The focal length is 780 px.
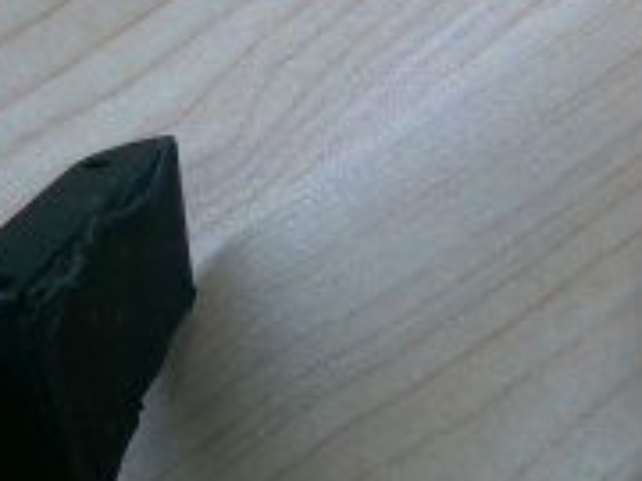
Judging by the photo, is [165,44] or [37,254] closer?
[37,254]

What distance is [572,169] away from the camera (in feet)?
0.35

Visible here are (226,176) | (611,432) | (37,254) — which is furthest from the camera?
(226,176)

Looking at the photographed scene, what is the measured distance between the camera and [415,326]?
0.334ft

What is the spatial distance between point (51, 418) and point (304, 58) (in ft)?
0.23

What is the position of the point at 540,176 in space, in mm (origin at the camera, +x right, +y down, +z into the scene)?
(31, -9, 108)

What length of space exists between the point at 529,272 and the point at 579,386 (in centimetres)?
1.6

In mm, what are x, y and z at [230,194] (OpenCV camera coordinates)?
(-12, -7, 112)

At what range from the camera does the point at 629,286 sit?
100 mm

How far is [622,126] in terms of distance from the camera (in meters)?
0.11

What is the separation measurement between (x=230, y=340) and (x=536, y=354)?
0.04 metres

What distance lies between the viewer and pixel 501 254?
0.10 metres

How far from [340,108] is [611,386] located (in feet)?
0.18

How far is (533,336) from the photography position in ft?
0.33

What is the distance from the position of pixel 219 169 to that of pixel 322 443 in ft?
0.14

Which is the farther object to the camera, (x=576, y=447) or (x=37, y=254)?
(x=576, y=447)

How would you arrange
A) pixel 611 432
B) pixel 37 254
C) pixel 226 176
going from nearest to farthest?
pixel 37 254 < pixel 611 432 < pixel 226 176

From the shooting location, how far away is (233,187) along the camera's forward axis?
0.11m

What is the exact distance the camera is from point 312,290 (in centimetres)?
10.5

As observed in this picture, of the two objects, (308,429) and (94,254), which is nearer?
(94,254)

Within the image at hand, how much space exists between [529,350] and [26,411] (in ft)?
0.20

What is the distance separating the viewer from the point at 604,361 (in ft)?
0.32

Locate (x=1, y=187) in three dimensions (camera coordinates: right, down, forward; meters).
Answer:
(-0.045, -0.008, 0.117)
